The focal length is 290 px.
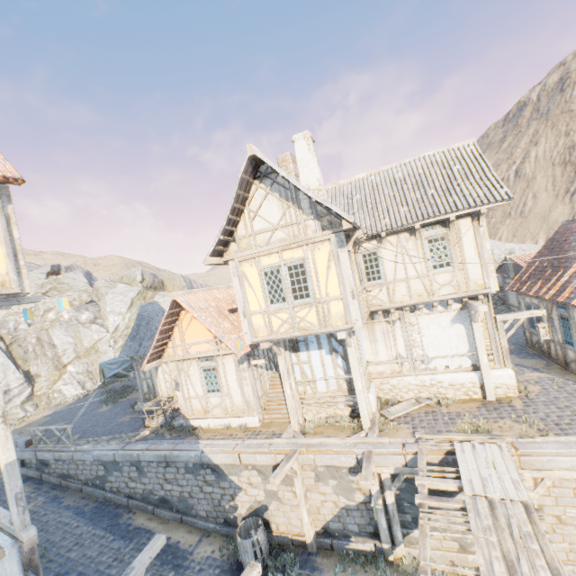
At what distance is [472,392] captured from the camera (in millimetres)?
11133

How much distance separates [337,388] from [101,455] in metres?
11.1

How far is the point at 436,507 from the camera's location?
21.5ft

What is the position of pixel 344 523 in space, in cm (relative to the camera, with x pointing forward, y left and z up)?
(956, -187, -781)

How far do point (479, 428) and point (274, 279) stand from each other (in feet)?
26.1

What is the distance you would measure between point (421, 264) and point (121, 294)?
130 feet

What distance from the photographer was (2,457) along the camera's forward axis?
7.13 meters

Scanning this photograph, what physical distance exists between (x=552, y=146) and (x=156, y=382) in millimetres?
76038

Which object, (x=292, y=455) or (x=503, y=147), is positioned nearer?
(x=292, y=455)

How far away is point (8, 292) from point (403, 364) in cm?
1327

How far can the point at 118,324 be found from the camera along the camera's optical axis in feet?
121

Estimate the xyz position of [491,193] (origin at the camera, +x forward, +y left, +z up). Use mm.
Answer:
(9992, -7073, 3294)

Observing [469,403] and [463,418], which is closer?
[463,418]

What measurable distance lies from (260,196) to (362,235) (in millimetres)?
3605

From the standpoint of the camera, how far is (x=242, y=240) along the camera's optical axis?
994 cm

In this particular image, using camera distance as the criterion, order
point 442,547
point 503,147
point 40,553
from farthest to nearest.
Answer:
point 503,147
point 40,553
point 442,547

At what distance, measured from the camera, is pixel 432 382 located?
37.9 feet

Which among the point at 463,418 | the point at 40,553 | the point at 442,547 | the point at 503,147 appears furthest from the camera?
the point at 503,147

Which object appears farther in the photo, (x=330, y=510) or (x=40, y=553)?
(x=40, y=553)

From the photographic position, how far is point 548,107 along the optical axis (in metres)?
63.1

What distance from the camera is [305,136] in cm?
1312

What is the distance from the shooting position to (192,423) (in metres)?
13.5

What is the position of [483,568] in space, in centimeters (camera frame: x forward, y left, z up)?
(495, -336, -482)
